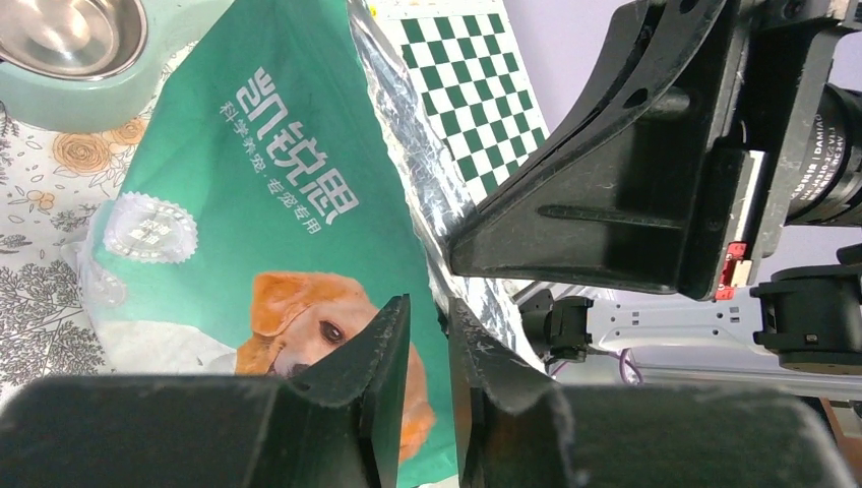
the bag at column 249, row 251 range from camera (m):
0.19
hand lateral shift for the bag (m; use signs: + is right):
-0.08
